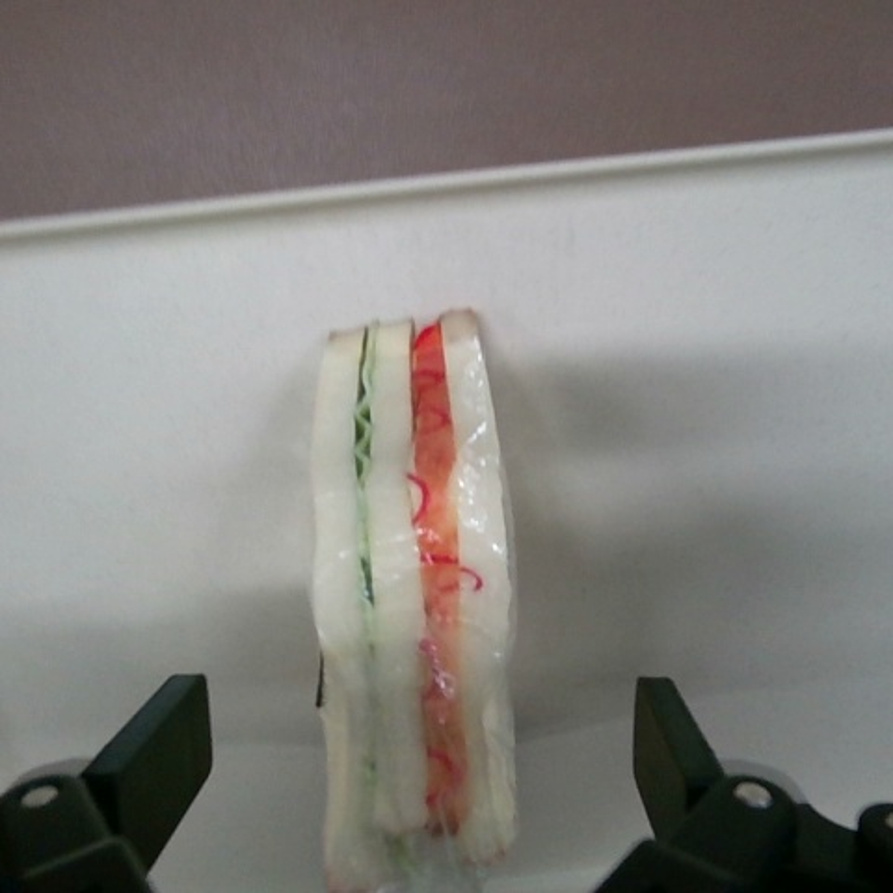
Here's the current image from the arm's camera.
Q: Straight-line distance, gripper fingertips to the sandwich seen at (415, 596)?
Options: 34 millimetres | 21 millimetres
A: 21 millimetres
Q: With 40 millimetres more along my pointing direction, would I still be short of the flat cream-beige rectangular tray seen at (774, 373)?
Options: No | Yes
A: Yes
Q: Which way must you shift to be aligned with the flat cream-beige rectangular tray seen at (774, 373): left or right?
Options: right | left
A: right
